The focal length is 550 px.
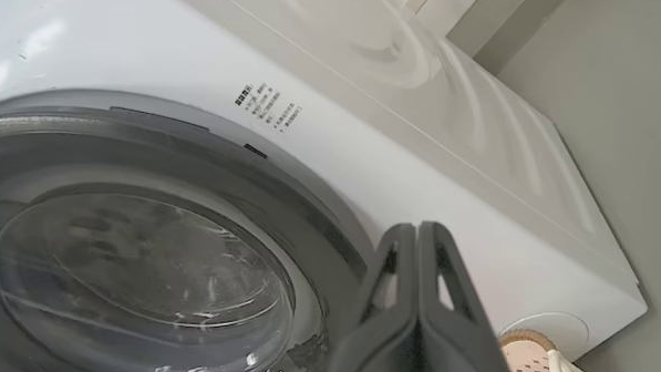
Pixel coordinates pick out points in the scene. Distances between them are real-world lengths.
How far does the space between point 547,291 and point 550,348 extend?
0.223ft

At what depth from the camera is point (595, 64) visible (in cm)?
94.9

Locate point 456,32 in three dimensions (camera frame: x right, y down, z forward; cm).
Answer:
(32.4, -39.8, 139.3)

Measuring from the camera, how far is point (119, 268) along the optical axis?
2.101ft

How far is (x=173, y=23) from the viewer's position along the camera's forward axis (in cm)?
42.3

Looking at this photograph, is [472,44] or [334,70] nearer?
[334,70]

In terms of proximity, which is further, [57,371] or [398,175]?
[57,371]

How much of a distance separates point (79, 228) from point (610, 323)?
1.888 feet

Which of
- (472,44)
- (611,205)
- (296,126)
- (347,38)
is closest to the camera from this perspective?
(296,126)

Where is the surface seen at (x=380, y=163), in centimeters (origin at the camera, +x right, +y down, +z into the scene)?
(4.3, -2.0, 47.6)

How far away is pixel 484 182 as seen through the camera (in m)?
0.527

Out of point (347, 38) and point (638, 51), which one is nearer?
point (347, 38)

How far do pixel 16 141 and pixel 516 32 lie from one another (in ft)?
3.515

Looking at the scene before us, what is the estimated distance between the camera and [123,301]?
676 mm

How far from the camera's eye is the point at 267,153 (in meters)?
0.464

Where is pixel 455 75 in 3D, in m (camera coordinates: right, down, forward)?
(0.174, -0.155, 0.753)

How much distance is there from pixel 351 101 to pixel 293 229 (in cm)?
12.5

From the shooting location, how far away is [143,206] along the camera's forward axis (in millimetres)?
559

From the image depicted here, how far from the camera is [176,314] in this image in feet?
2.253

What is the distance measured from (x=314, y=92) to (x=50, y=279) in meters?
0.399

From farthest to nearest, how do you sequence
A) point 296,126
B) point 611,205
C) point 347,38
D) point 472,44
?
point 472,44 > point 611,205 > point 347,38 > point 296,126

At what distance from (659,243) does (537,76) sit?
1.880ft

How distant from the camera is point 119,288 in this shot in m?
0.661
